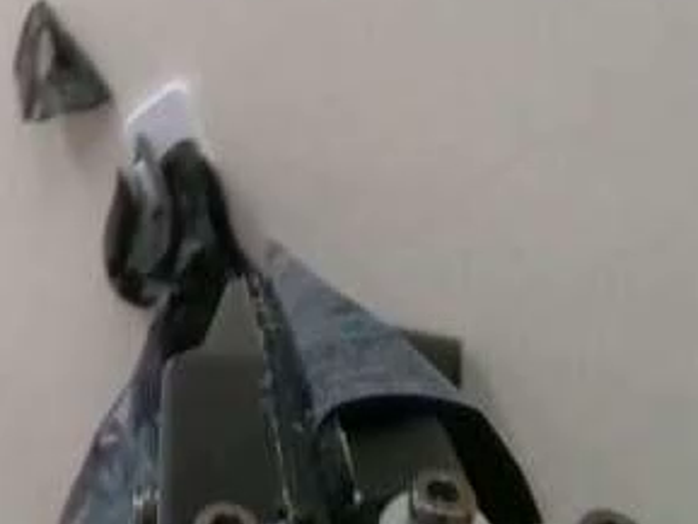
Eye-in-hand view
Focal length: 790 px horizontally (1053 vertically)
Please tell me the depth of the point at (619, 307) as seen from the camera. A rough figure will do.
410 mm
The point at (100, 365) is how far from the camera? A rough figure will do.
501 mm
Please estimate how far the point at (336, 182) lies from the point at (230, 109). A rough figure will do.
68 mm
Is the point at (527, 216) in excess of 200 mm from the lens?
Yes
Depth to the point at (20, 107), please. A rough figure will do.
481 mm
